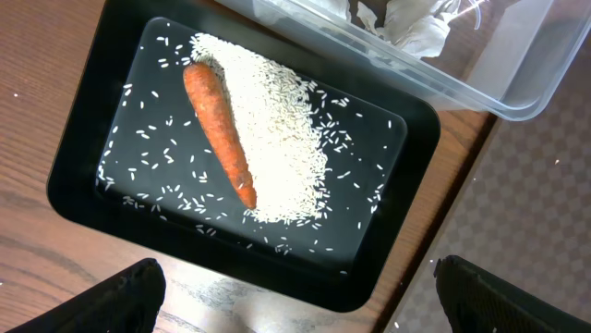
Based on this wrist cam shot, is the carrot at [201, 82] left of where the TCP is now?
yes
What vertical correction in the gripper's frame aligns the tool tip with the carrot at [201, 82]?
1.1 inches up
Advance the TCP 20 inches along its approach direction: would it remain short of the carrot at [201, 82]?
no
